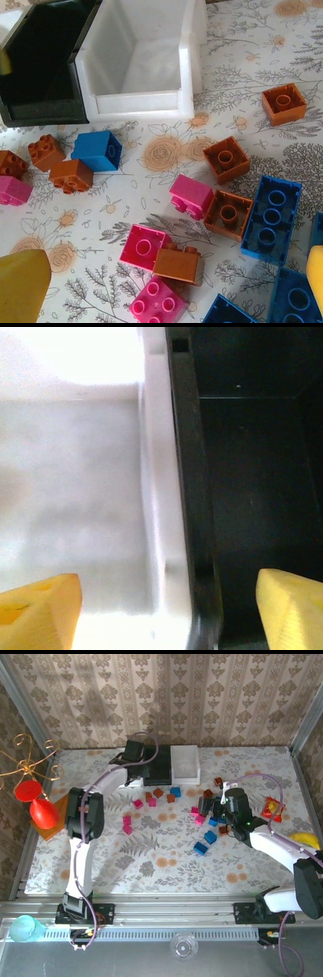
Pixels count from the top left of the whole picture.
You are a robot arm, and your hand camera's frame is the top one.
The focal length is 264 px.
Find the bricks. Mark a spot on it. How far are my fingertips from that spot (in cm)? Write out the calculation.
Where the fingertips would meet: pixel (179, 261), depth: about 9.3 cm
Bricks: pixel (190, 195), depth: about 21.5 cm
Forward = object depth - fingertip depth = 21.5 - 9.3 = 12.2 cm
Right of the fingertips: about 1.1 cm
Down from the fingertips: about -0.8 cm
Distance = sqrt(forward^2 + right^2 + down^2) = sqrt(12.2^2 + 1.1^2 + (-0.8)^2) = 12.3 cm
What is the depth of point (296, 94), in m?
0.251
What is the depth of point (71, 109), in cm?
29.7
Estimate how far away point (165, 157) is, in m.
0.278
